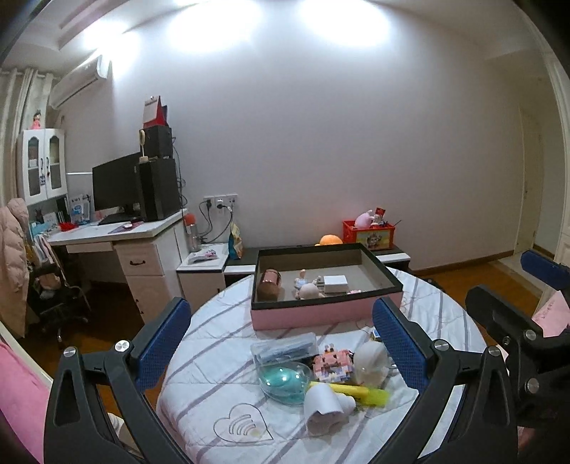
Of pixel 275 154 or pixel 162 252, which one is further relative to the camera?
pixel 275 154

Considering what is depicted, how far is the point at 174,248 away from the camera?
3.968 ft

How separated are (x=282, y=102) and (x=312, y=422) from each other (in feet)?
5.09

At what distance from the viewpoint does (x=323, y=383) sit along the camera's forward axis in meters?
0.21

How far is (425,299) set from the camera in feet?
1.23

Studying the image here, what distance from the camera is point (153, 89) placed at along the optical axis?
3.908 ft

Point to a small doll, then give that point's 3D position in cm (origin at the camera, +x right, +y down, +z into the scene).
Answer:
(308, 287), at (5.5, 10.2, 41.4)

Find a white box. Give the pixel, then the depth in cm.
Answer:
(335, 284), 44.2 cm

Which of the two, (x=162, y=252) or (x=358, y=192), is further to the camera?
(x=358, y=192)

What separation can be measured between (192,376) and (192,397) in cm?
3.8

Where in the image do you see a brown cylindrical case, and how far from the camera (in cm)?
(269,284), 43.0 cm

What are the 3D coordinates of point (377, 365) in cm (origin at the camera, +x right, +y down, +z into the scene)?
(11.8, 15.7, 21.1)

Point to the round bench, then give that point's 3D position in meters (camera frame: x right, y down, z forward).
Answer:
[199, 389], at (-0.109, 0.211, 0.231)

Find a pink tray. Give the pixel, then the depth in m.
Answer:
(320, 314), 0.355 m

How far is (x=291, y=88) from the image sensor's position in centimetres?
124.8

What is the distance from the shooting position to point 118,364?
50 millimetres

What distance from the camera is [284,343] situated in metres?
0.27

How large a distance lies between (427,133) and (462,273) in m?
1.39

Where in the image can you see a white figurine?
[370, 362]

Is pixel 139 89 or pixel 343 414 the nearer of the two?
pixel 343 414

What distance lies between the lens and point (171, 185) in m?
1.27

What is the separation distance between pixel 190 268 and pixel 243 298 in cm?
89.6

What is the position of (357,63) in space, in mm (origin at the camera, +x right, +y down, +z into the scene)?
(575, -1264, 1175)
